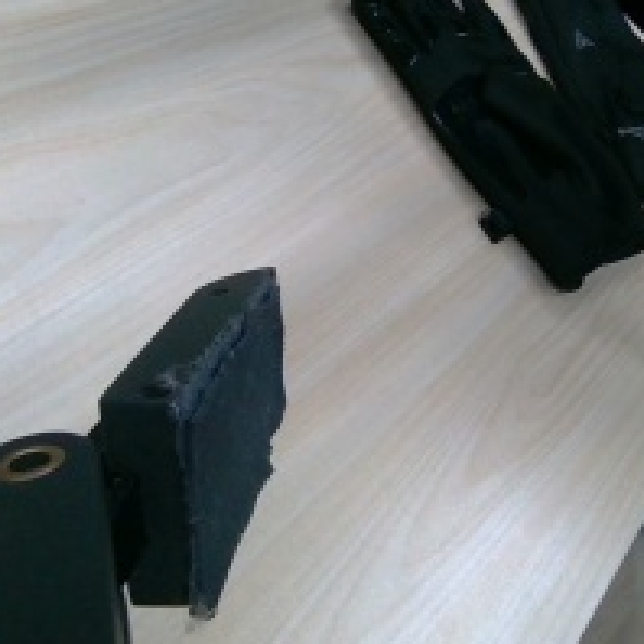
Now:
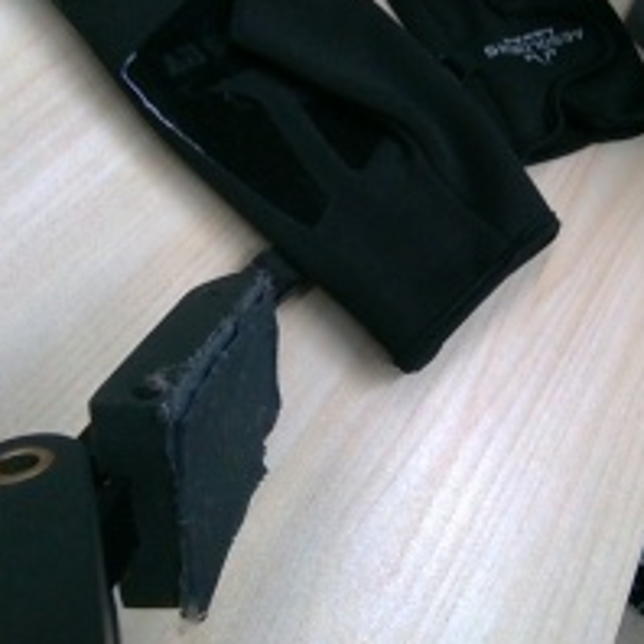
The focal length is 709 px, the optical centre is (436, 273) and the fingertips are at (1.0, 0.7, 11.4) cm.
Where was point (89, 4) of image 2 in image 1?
[415, 72]
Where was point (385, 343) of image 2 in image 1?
[550, 274]
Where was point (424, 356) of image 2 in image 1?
[575, 284]
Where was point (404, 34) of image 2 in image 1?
[572, 112]
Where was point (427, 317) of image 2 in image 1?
[579, 261]
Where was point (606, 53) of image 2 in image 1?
out of view
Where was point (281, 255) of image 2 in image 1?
[505, 214]
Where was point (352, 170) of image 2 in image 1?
[542, 180]
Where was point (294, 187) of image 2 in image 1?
[510, 181]
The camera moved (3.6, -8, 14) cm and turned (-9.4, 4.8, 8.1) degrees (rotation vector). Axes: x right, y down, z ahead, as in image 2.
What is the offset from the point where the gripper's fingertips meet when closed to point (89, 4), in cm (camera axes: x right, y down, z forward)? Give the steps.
In image 1: (415, 72)
Lens distortion: small
With the camera's turn undone = (415, 72) rotated by (9.4, -4.8, -8.1) degrees = (313, -53)
Shift in x = 313 - 89 = 224 px
Pixels from centre = 313 - 436 = -123 px
Depth = (focal length · move right - pixels from centre · move ahead) / shift = (709 · 3.6 - (-123) · 14) / 224 = (2552.4 - (-1722)) / 224 = 4274.4 / 224 = 19.1 cm
Right of the camera ≈ -9.5 cm
Down from the camera ≈ -7.3 cm
From the fingertips = (right, down, depth) - fingertips = (-9.5, -7.3, 19.1) - (1.0, 0.7, 11.4) = (-10.5, -8.0, 7.7) cm
Between the fingers? no
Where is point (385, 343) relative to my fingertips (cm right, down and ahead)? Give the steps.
In image 1: (550, 274)
Lens distortion: small
With the camera's turn undone = (550, 274) rotated by (9.4, -4.8, -8.1) degrees = (482, 145)
Shift in y = 145 - 343 = -198 px
Pixels from centre = 145 - 273 = -128 px
Depth = (focal length · move down - pixels from centre · move ahead) / shift = (709 · (-8) - (-128) · 14) / (-198) = (-5672 - (-1792)) / (-198) = -3880 / (-198) = 19.6 cm
Right of the camera = (x - centre x) · depth / focal length = (385 - 436) · 19.6 / 709 = -1.4 cm
Down from the camera = (y - centre y) · depth / focal length = (343 - 273) · 19.6 / 709 = 1.9 cm
From the fingertips = (right, down, depth) - fingertips = (-1.4, 1.9, 19.6) - (1.0, 0.7, 11.4) = (-2.4, 1.2, 8.2) cm
Between the fingers? no
